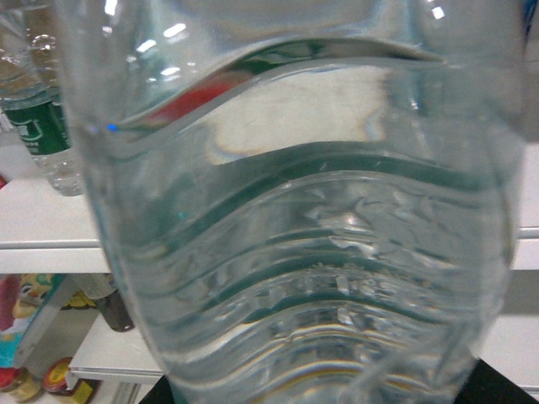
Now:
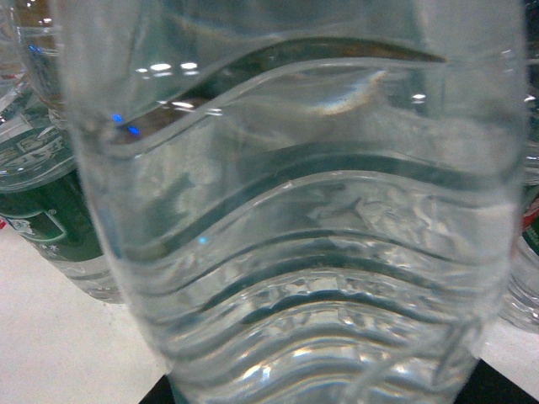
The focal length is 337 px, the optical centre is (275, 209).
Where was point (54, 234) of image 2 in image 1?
[35, 133]
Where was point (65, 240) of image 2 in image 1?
[40, 137]
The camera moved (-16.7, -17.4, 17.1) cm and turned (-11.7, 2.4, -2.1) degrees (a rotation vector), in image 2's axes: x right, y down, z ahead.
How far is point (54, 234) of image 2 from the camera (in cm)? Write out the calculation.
In image 1: (35, 133)
Lens distortion: small
Corrected for the turn = (35, 133) rotated by (11.7, -2.4, 2.1) degrees = (-2, 42)
Disparity in y = 42 - 234 = -192 px
Pixels from centre = 42 - 209 = -167 px
Depth = (focal length · move down - pixels from centre · move ahead) / disparity = (337 · (-17.4) - (-167) · 17.1) / (-192) = (-5863.8 - (-2855.7)) / (-192) = -3008.1 / (-192) = 15.7 cm
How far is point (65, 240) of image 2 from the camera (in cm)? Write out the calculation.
In image 1: (40, 137)
Lens distortion: small
Corrected for the turn = (40, 137) rotated by (11.7, -2.4, 2.1) degrees = (4, 47)
Disparity in y = 47 - 240 = -193 px
Pixels from centre = 47 - 209 = -162 px
Depth = (focal length · move down - pixels from centre · move ahead) / disparity = (337 · (-17.4) - (-162) · 17.1) / (-193) = (-5863.8 - (-2770.2)) / (-193) = -3093.6 / (-193) = 16.0 cm
